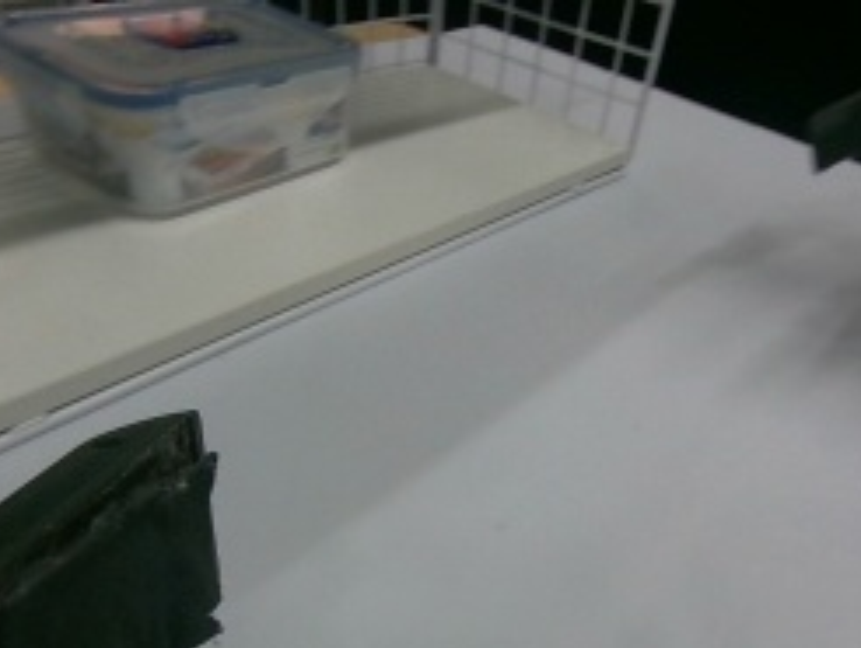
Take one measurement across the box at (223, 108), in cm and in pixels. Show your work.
True size ≈ 12.8 cm
Edges: (19, 108), (351, 108)
Size in the image = 351 - 19 = 332 px
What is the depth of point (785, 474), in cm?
25.5
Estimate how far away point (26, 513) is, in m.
0.067
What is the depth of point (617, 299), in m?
0.327
